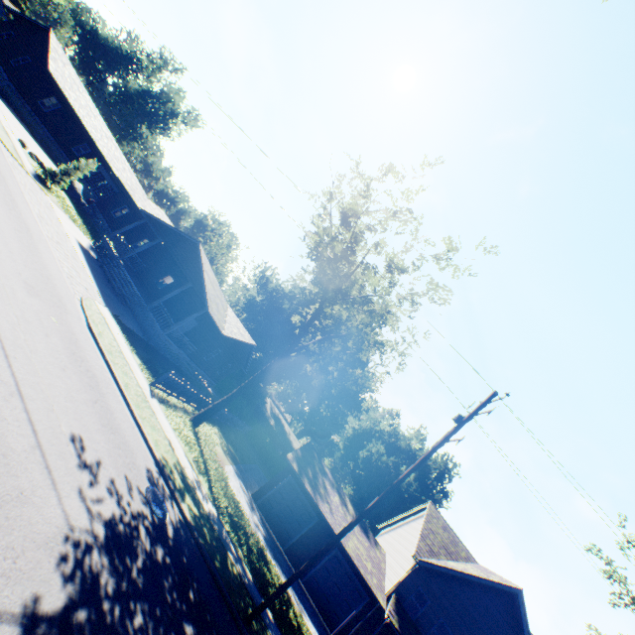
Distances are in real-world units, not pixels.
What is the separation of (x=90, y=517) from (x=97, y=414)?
11.8 ft

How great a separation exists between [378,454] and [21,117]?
6105 centimetres

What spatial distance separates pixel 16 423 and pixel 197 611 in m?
6.31

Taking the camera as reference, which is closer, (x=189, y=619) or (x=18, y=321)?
(x=189, y=619)

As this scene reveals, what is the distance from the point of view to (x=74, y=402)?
8.56 meters

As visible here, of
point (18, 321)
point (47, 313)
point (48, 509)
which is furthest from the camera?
point (47, 313)

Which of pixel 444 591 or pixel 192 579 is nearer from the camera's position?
pixel 192 579

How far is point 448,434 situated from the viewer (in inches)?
490

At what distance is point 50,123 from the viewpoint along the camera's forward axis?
32.4 m

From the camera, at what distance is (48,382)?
7.97 m

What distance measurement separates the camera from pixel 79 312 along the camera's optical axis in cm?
1300

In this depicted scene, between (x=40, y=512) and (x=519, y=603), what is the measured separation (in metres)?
27.7

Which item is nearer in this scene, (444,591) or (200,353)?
(444,591)

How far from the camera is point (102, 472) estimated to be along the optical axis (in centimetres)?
779

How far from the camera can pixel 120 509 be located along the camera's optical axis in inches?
298

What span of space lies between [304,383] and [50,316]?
1880 inches

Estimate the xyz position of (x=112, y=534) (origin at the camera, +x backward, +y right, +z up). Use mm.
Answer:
(-6785, -4379, -4633)

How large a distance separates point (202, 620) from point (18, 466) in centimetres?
598

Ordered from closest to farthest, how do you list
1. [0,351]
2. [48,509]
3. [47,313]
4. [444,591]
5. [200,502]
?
[48,509] < [0,351] < [47,313] < [200,502] < [444,591]

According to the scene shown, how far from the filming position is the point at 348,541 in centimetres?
2153

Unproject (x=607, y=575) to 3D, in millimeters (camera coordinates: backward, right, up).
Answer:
(-19125, 17481, -15569)

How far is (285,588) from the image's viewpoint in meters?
10.2

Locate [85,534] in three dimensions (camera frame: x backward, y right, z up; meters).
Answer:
(-6.09, -4.44, -4.16)
